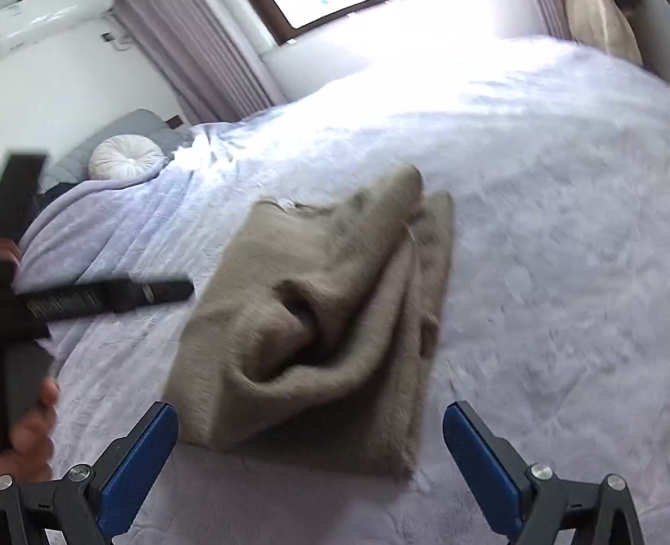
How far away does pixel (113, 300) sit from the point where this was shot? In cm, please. 13.3cm
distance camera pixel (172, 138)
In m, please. 1.497m
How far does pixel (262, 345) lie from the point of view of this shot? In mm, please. 165mm
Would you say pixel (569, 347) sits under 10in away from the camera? Yes
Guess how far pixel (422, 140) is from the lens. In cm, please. 39.7cm
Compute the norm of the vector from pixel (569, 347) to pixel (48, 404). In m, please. 0.312m
